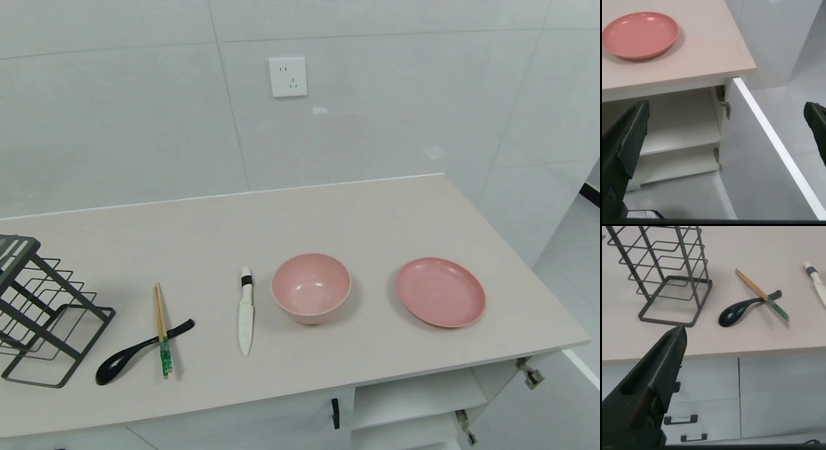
For the spot at pixel 742,431 versus the counter at 612,319, closer to the camera is the counter at 612,319.
The distance between the camera and the spot at pixel 722,381 comes out to 50cm.
The camera sees the spot at pixel 725,296 at a depth of 48cm.
By my estimate, the spot at pixel 725,411 is 67cm from the camera.
